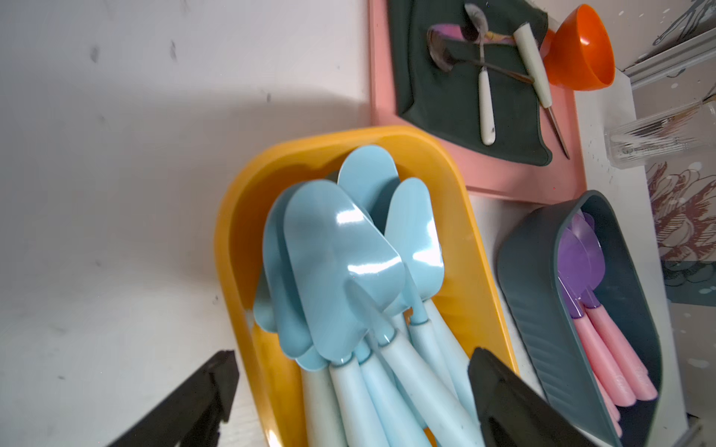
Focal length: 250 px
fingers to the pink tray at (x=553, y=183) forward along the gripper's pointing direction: 28.4 cm
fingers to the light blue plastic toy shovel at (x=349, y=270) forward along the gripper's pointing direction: 4.7 cm
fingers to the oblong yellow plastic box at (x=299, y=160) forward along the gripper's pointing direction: 7.4 cm
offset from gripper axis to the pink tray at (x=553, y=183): right: 29.0 cm / down: 3.5 cm
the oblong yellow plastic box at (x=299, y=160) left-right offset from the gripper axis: left: 3.0 cm
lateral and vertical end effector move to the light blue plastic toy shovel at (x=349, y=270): left: 0.2 cm / up: 0.3 cm
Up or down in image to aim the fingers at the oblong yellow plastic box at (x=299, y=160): up
